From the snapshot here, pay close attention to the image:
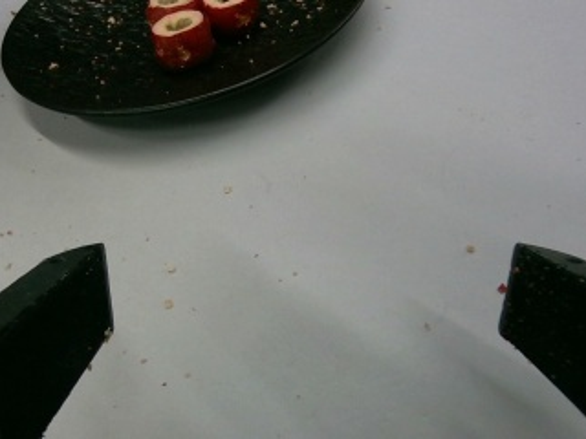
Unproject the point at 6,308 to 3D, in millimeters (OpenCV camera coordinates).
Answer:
(-46, 14, 60)

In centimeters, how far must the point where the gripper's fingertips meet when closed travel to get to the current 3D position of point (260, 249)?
3.4

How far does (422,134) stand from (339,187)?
0.043 metres

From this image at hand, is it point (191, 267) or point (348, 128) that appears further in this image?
point (348, 128)

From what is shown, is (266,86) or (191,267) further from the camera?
(266,86)

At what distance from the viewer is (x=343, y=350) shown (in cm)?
12.0

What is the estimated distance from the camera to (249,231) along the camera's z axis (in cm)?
14.9

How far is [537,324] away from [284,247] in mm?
81

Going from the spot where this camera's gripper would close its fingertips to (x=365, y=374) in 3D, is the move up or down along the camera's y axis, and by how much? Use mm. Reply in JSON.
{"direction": "down", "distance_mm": 38}

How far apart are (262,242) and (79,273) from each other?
7.7cm

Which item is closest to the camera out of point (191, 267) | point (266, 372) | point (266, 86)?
point (266, 372)

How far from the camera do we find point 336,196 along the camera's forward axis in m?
0.154

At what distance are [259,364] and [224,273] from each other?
0.114 feet

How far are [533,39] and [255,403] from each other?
0.658 ft

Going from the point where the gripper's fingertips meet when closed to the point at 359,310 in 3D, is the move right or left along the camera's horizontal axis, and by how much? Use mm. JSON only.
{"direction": "right", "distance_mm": 19}

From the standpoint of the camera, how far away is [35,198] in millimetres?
172

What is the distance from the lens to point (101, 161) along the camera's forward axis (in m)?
0.181

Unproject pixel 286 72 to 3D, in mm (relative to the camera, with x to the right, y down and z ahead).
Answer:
(-3, -75, 202)

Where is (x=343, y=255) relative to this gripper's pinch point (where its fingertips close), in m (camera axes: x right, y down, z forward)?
(0.015, 0.006, 0.026)

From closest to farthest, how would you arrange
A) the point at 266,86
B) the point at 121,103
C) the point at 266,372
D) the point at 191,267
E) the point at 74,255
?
the point at 74,255, the point at 266,372, the point at 191,267, the point at 121,103, the point at 266,86

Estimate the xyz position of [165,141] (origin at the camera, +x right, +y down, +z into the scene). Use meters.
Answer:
(-0.060, -0.036, 0.183)

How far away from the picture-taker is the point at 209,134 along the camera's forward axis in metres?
0.182

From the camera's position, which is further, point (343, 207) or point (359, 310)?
point (343, 207)

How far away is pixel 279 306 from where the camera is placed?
0.131 metres

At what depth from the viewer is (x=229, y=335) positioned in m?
0.127

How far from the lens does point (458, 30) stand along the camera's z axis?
0.203 metres

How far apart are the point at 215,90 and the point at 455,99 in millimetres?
103
